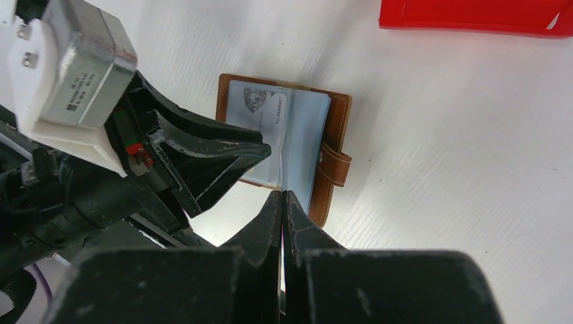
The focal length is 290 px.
From the viewpoint of this photo, the spot at (273,184) is 29.2 centimetres away.
The distance between the lens and the spot at (79,220) is 16.7 centimetres.
The difference in camera distance, the spot at (160,231) minus the spot at (552,30), is 17.2 centimetres.
The spot at (32,82) has a depth from the camera of 10.7 centimetres.
The actual distance between the spot at (79,220) and the spot at (273,184) is close to 16.6 centimetres.
Going straight from the spot at (232,154) to the spot at (160,231) covers 19.1 centimetres.
Of the two, the spot at (223,209) and the spot at (232,154), the one nearest the camera is the spot at (232,154).
The straight-line distance between the spot at (223,209) and the spot at (32,82) is 22.8 centimetres.
